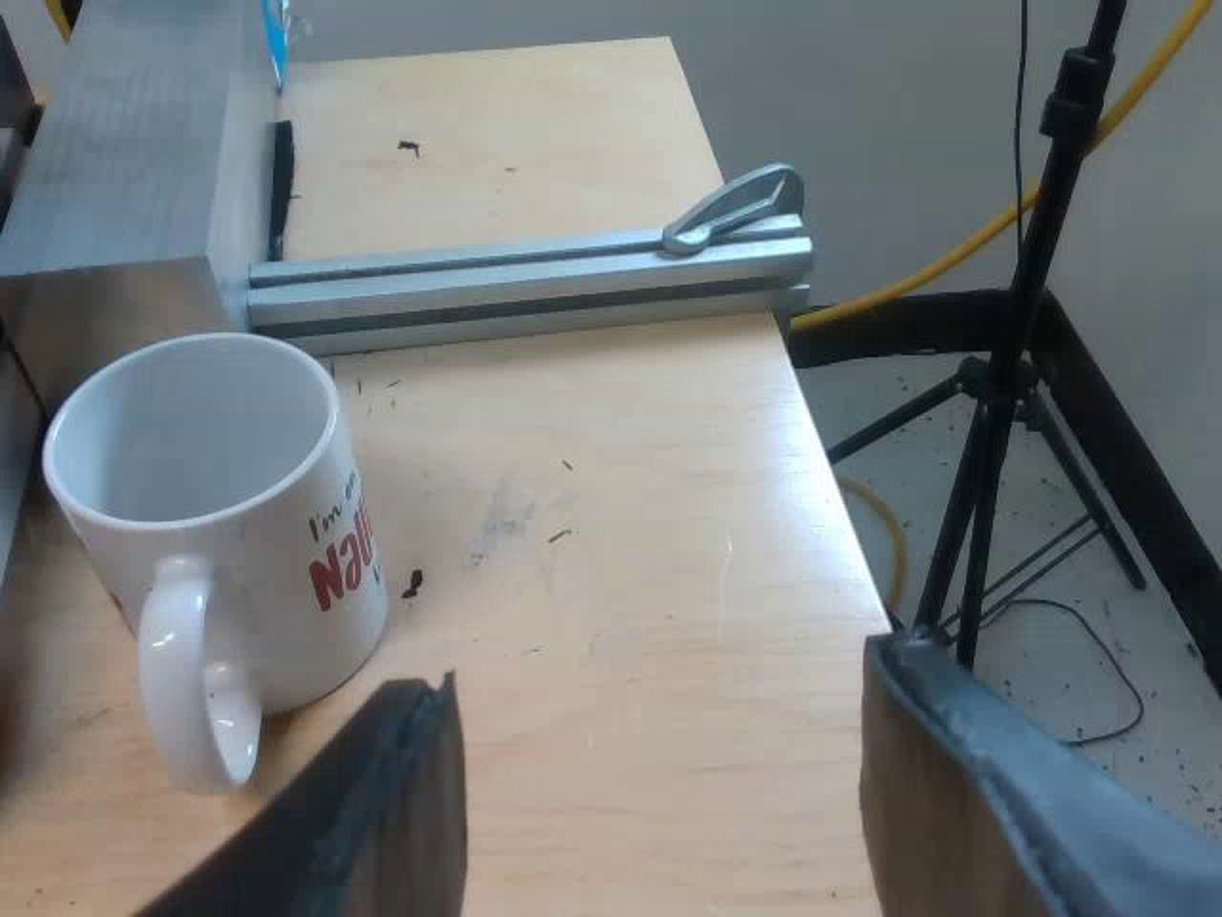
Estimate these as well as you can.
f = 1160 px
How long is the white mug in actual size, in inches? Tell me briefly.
About 4.8 inches.
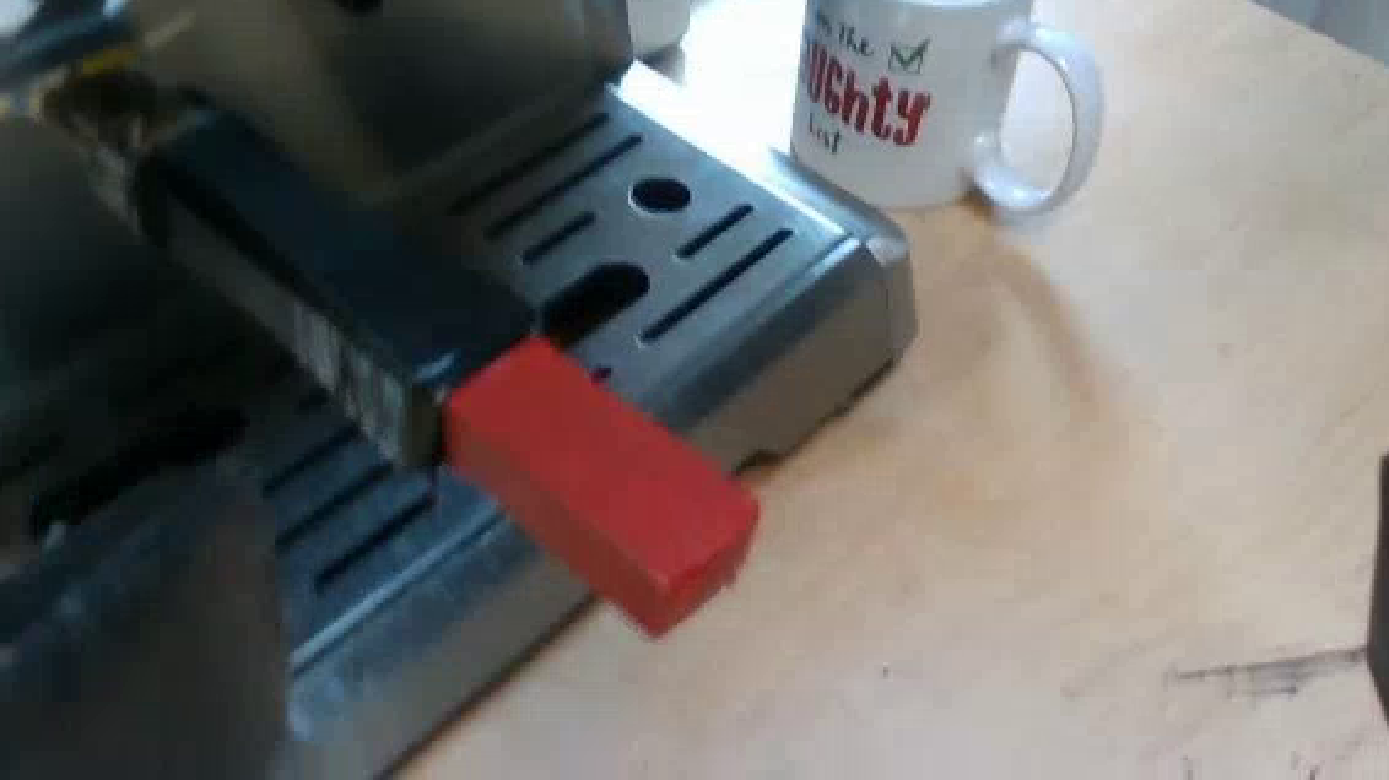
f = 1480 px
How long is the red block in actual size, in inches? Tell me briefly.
About 1.9 inches.
